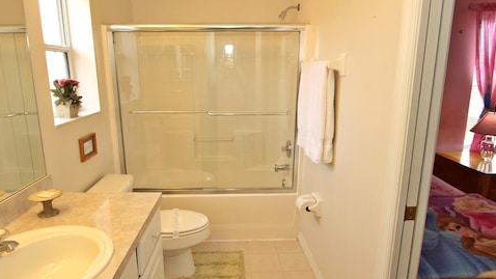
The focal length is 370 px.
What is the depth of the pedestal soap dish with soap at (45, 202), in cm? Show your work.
Endpoints: (29, 196), (60, 196)
Physical size: about 13.4 cm
Apparent size = 60 - 29 = 31 px
Depth = focal length * physical size / apparent size = 370 * 13.4 / 31 = 159.9 cm
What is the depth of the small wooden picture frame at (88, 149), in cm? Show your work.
Endpoints: (86, 134), (86, 160)
Physical size: about 16.8 cm
Apparent size = 160 - 134 = 26 px
Depth = focal length * physical size / apparent size = 370 * 16.8 / 26 = 239.1 cm
